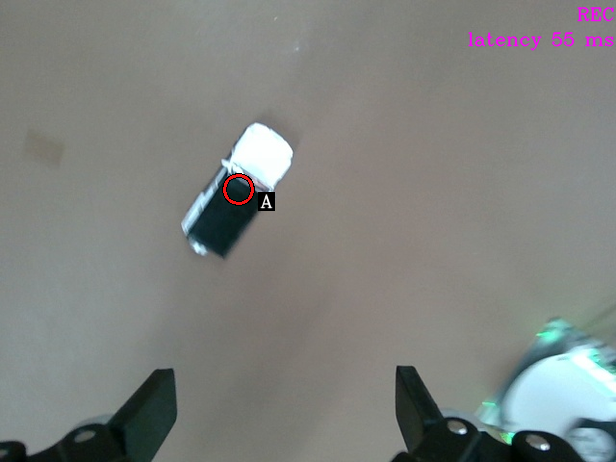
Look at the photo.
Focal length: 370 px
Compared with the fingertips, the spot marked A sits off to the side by 5.7 cm left.
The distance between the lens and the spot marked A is 34.4 cm.
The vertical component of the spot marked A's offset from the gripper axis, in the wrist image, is 8.9 cm up.
